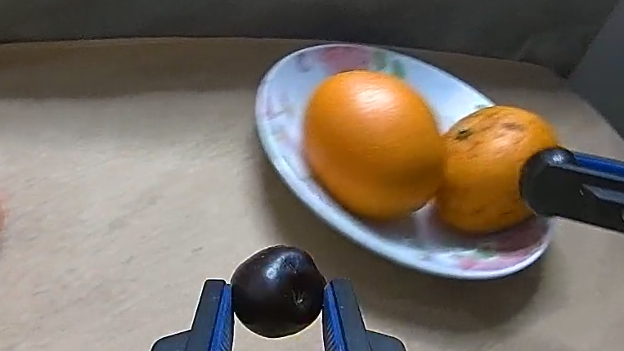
Reading the photo as a north-up map, which of the smooth bright orange at column 371, row 144 or the small dark purple fruit at column 276, row 285 would you reach first when walking in from its southern edge? Format: JSON
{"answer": "the small dark purple fruit"}

If a divider were set up midway between the small dark purple fruit at column 276, row 285 and the smooth bright orange at column 371, row 144, which compartment would the smooth bright orange at column 371, row 144 end up in, from the camera's view: left or right? Format: JSON
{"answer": "right"}

Sweeping the small dark purple fruit at column 276, row 285 farther from the smooth bright orange at column 371, row 144: fingers go on which side of the small dark purple fruit at column 276, row 285, right or left, in the camera view? Format: JSON
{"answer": "right"}

Which of the small dark purple fruit at column 276, row 285 or the smooth bright orange at column 371, row 144 could a straight wire from the camera reach using the shorter length? Format: JSON
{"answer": "the small dark purple fruit"}

